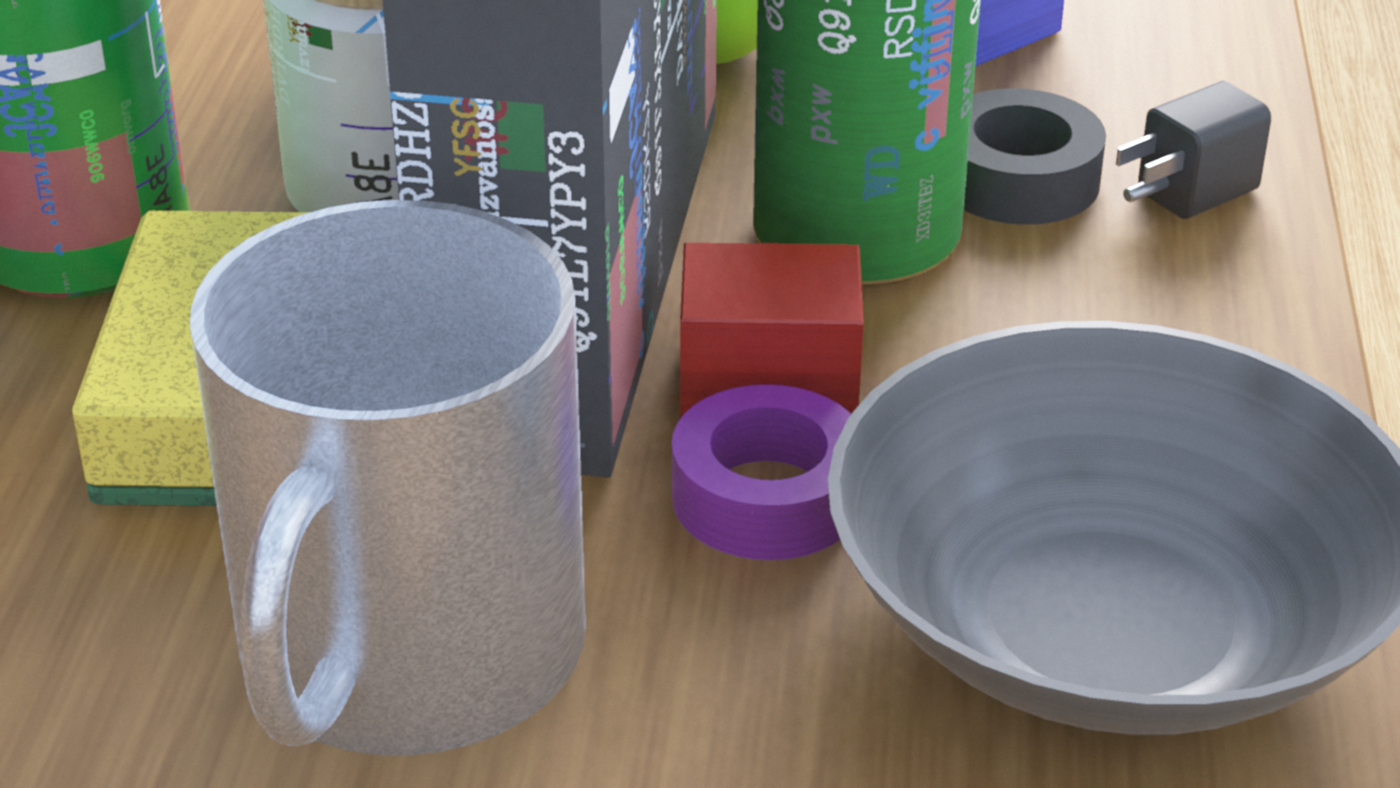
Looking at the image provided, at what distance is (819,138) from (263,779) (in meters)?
0.257

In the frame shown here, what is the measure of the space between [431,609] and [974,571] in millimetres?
154

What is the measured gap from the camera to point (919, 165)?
2.388 ft

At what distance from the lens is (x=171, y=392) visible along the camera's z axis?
0.655 meters

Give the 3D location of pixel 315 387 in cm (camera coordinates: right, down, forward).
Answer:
(-9.8, -0.2, 62.3)

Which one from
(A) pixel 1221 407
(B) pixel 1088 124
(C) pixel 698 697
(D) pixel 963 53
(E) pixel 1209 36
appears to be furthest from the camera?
(E) pixel 1209 36

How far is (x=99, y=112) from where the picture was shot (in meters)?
0.709

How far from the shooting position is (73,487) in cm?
67.5

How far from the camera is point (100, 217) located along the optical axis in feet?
2.389

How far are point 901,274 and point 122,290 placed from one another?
0.763 feet

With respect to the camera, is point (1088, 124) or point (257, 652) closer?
point (257, 652)

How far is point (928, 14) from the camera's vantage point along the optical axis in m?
0.697

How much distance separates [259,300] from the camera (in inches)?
23.44

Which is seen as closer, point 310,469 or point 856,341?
point 310,469

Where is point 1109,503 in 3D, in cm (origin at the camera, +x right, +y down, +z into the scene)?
(11.1, 3.0, 66.3)

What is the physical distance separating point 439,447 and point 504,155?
4.26 inches

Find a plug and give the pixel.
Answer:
[1200,150]

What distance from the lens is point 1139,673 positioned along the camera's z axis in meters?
0.612
